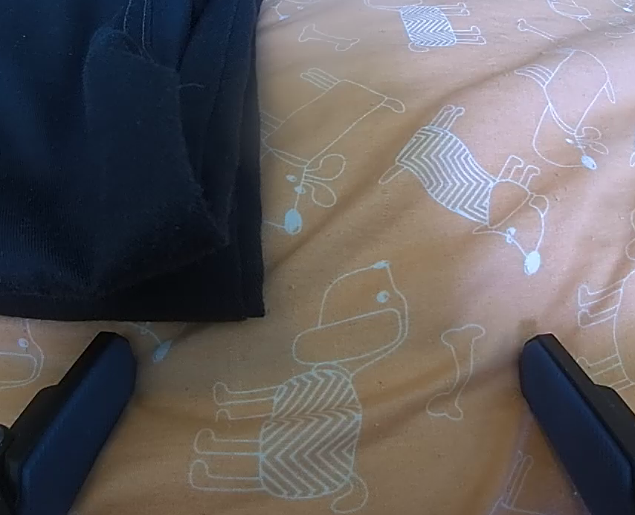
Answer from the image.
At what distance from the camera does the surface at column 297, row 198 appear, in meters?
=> 0.135 meters
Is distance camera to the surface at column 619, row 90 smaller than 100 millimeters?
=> No
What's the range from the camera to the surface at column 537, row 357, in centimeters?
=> 9.6 centimeters
